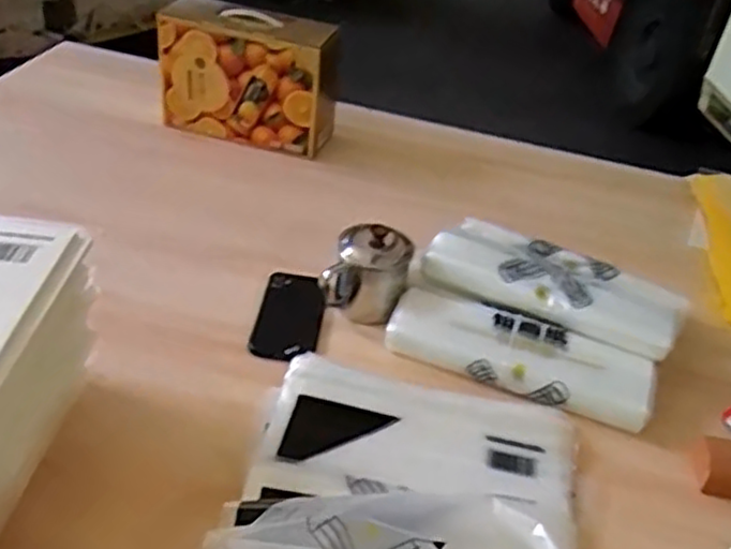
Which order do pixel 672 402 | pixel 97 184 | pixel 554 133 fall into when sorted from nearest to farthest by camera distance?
1. pixel 672 402
2. pixel 97 184
3. pixel 554 133

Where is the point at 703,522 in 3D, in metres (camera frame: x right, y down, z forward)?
(0.314, 0.231, 0.692)

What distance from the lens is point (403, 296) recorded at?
2.859 feet

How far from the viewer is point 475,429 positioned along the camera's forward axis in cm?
75.7

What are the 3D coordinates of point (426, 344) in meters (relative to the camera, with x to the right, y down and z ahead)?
(0.068, 0.079, 0.833)

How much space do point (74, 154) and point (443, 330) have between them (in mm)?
621

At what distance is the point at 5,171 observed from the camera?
1038 mm

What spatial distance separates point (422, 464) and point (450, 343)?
159 millimetres

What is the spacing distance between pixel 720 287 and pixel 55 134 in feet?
3.182

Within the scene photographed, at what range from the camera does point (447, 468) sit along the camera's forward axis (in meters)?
0.720

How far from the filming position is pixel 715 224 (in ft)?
3.663

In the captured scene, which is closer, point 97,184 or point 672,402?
point 672,402

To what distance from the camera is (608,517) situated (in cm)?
69.7

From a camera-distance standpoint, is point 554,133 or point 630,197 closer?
point 630,197

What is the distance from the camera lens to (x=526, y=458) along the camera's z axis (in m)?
0.736

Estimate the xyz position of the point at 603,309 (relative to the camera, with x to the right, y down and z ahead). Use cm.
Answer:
(26.4, 3.9, 82.3)

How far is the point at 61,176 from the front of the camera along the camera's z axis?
1.068 meters

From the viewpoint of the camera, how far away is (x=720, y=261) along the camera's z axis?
1057 millimetres

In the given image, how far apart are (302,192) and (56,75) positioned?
429mm

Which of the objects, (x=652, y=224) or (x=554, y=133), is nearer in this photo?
(x=652, y=224)

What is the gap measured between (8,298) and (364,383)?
1.187ft

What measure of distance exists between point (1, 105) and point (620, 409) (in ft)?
3.130

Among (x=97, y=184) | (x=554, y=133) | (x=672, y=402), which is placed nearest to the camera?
(x=672, y=402)
